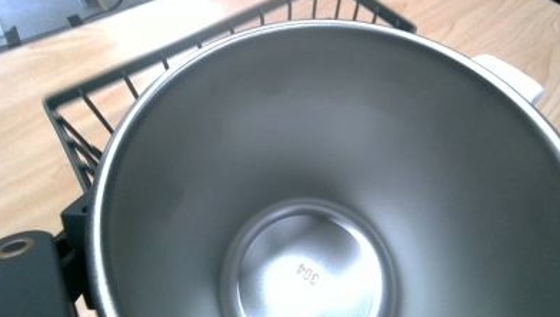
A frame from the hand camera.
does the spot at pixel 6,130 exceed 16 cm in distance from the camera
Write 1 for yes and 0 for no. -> 1
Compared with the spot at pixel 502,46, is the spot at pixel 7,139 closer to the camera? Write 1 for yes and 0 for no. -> 1
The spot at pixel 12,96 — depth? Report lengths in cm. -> The spot at pixel 12,96 lies at roughly 31.8 cm from the camera.
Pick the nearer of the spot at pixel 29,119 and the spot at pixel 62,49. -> Checking the spot at pixel 29,119 against the spot at pixel 62,49, the one with less depth is the spot at pixel 29,119.
